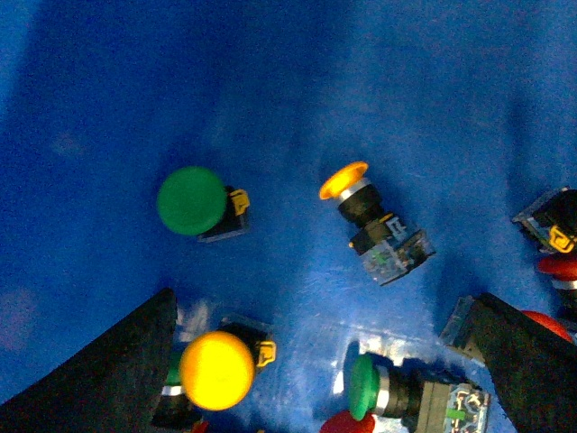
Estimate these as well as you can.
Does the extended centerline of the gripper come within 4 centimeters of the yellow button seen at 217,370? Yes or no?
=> no
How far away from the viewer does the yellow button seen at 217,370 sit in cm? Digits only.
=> 17.5
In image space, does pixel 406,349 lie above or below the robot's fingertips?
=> below
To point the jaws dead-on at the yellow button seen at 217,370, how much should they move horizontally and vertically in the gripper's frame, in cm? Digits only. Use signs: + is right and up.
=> (-4.3, -8.1)
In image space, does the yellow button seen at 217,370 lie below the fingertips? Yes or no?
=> yes
